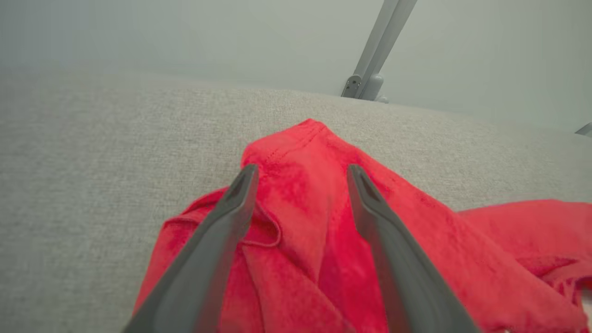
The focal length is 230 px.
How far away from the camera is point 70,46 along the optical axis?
441 millimetres

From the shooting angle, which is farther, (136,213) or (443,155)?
(443,155)

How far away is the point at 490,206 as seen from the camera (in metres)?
0.178

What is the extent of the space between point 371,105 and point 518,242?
0.599ft

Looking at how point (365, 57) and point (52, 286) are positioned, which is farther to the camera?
point (365, 57)

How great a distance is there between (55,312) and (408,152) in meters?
0.260

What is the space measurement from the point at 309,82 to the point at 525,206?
0.477 meters

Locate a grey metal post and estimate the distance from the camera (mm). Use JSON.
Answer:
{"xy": [379, 46], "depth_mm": 509}

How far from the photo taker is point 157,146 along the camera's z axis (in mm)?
159

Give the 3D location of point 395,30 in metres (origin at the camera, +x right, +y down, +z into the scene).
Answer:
(0.218, -0.281, 0.487)

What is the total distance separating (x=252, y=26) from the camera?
44.9 centimetres

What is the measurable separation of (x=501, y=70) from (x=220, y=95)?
29.44 inches

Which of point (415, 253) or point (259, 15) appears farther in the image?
point (259, 15)

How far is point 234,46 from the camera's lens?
47.9 cm

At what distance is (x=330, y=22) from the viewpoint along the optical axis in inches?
18.05

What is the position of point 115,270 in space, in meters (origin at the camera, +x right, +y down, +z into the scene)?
(-0.088, 0.055, 0.106)

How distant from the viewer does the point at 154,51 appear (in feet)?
1.540

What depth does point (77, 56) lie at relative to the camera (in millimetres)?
456
